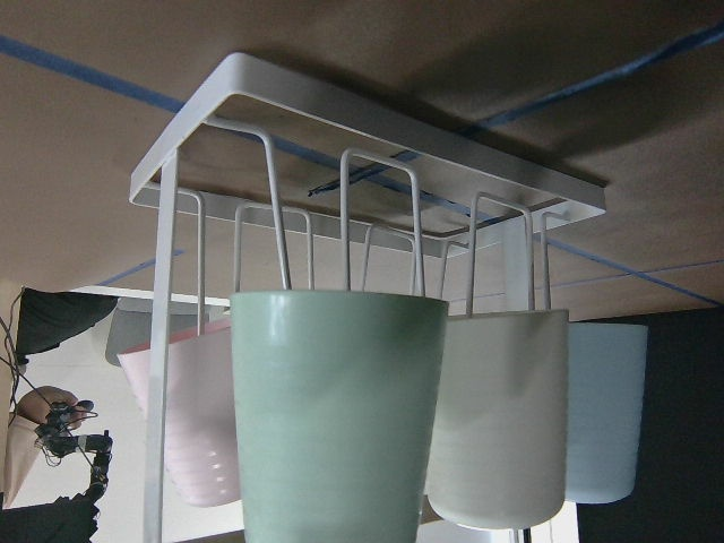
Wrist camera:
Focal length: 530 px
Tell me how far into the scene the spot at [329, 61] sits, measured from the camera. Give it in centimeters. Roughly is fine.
18
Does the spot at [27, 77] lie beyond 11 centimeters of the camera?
yes
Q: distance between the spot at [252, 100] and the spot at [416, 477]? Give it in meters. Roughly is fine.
0.15
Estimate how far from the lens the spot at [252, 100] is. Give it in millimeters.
201
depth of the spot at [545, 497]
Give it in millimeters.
206
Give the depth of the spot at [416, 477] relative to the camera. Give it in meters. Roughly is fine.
0.17
